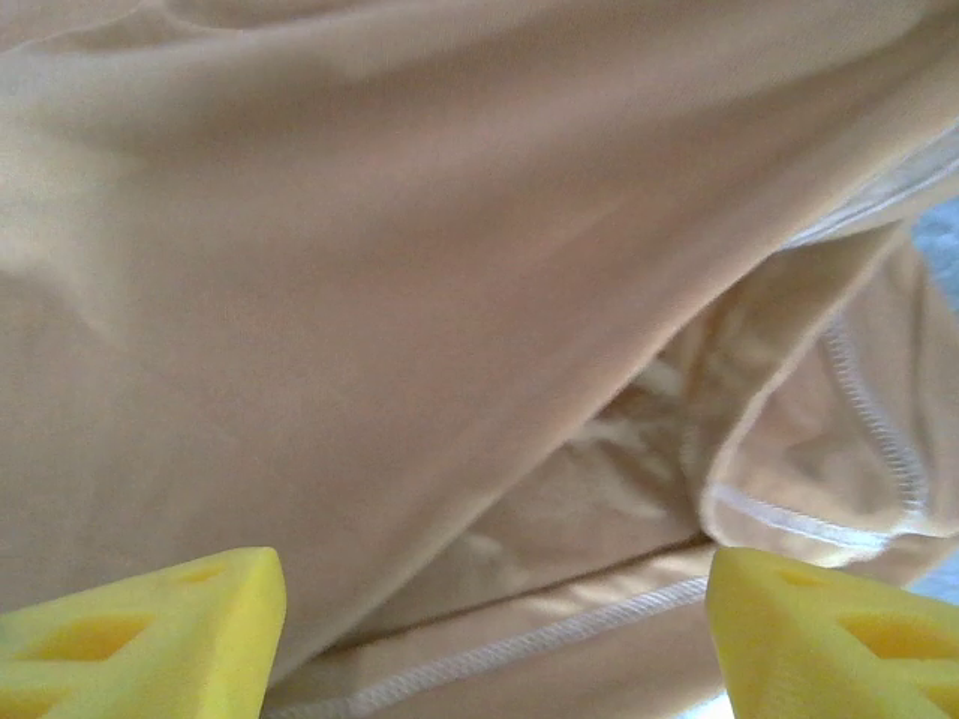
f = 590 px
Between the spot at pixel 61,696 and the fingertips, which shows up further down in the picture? The spot at pixel 61,696.
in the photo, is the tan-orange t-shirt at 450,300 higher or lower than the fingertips Higher.
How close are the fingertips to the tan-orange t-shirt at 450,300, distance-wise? About 11.6 cm.
